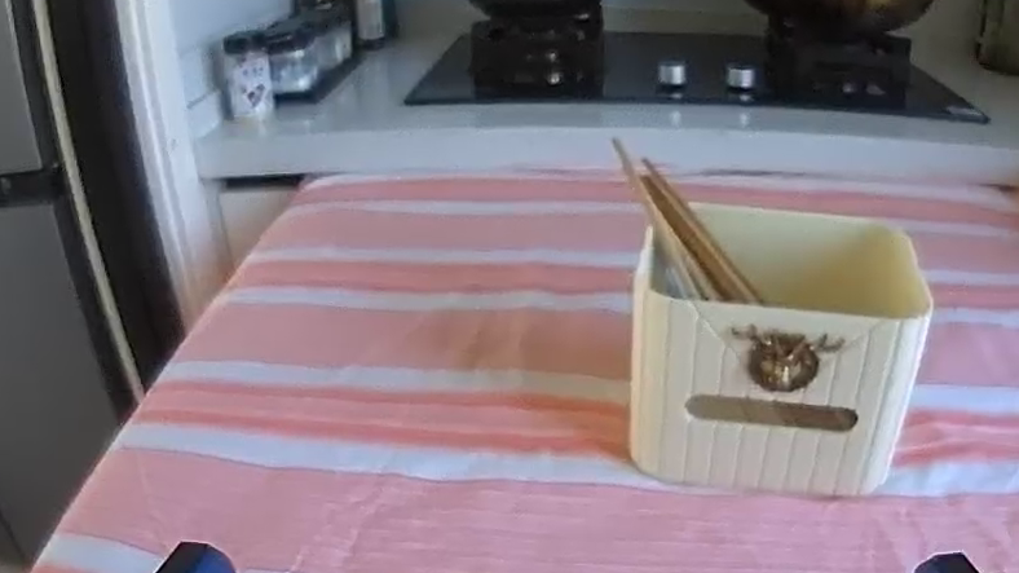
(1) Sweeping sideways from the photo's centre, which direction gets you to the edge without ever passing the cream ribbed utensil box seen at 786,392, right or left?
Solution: left
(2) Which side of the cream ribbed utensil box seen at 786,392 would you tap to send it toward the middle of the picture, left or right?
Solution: right
